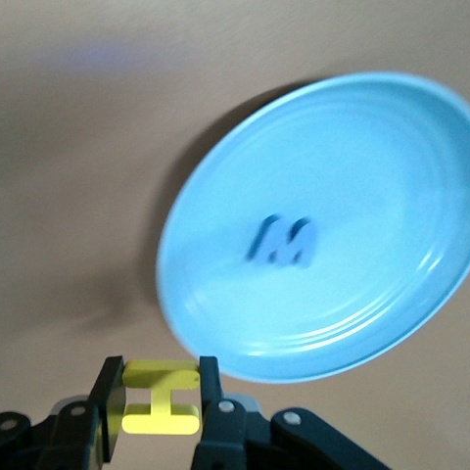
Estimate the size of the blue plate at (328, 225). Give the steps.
Actual size ≈ 19.4 cm
Edges: (188, 349), (467, 104)
Size in pixels = √((467 - 188)² + (349 - 104)²) = 371 px
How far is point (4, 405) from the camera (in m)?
0.257
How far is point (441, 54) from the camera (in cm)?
19.3
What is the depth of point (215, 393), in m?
0.127
